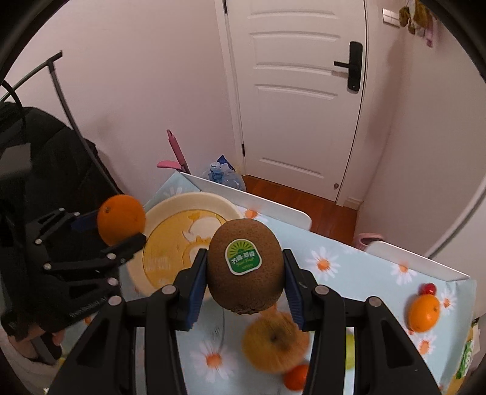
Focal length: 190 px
Which is at less depth: the white door or the green sticker? -> The green sticker
Measure the brownish-yellow pear seen at (x=275, y=345) to the green sticker seen at (x=244, y=266), straight line. Roughly is fine. Spell it out. -> Twelve centimetres
Does the green sticker fit in 4 centimetres of space side to side? (yes/no) -> Yes
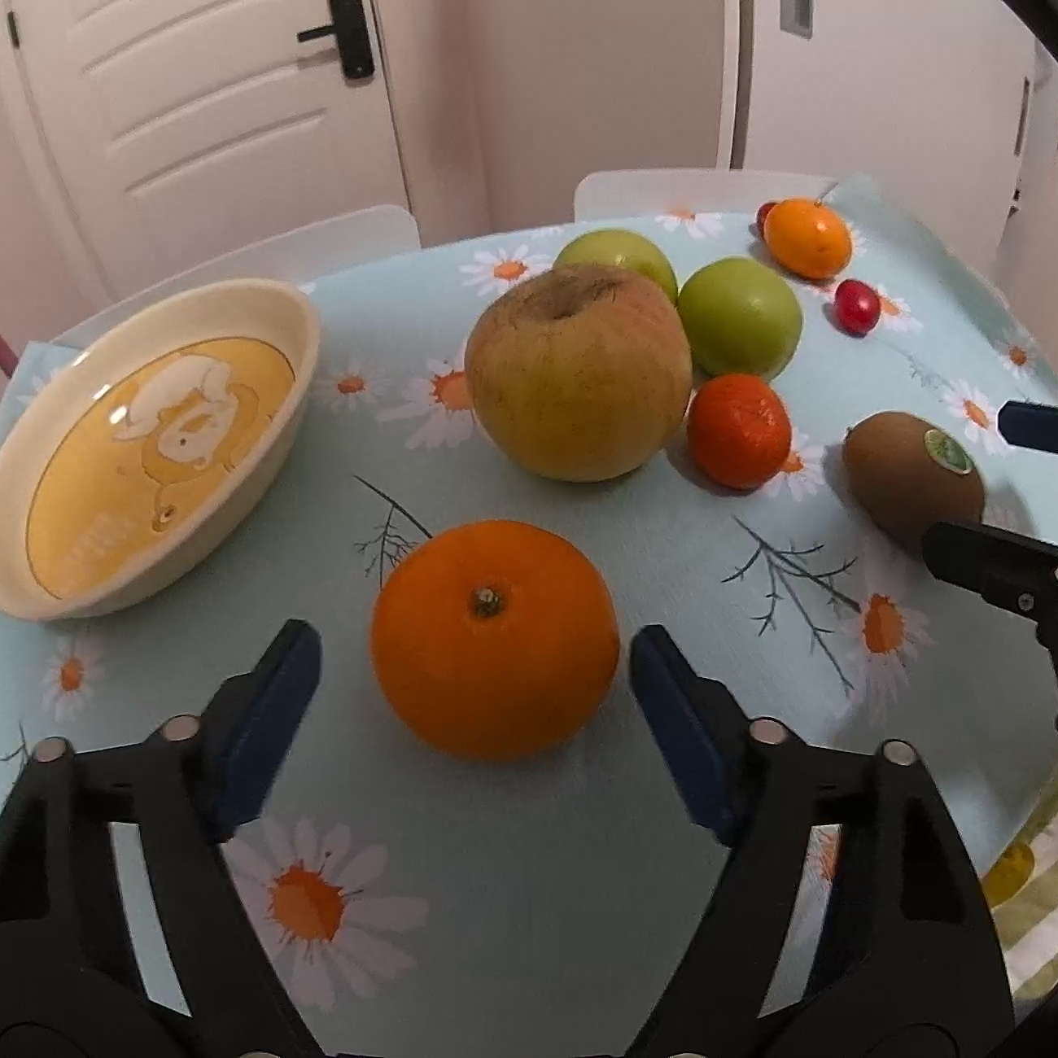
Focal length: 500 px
Which is at less depth: the large orange or the cream bowl? -> The large orange
Measure the large orange seen at (x=492, y=639) to the desk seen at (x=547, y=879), straight line. Roughly is fine. Spell it out. -> Seven centimetres
Does the large orange fit in 2 centimetres of space side to side? (yes/no) -> No
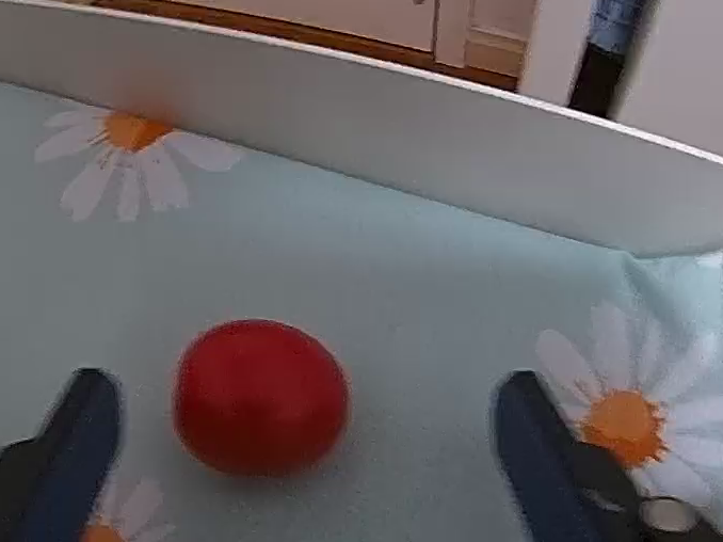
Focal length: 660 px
Does the tomato fit in 7 centimetres of space side to side? (yes/no) -> Yes
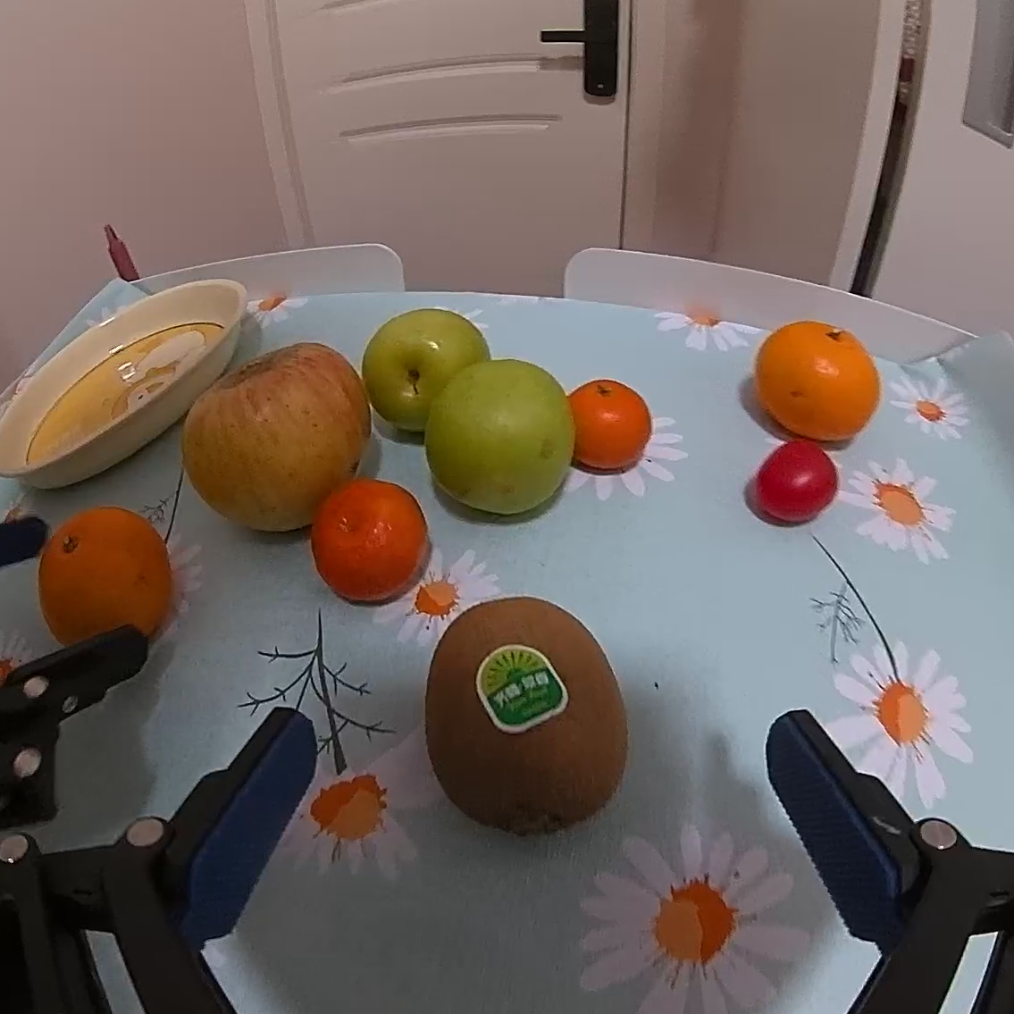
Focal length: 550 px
Does the kiwi fit in 8 centimetres of space side to side? (yes/no) -> Yes
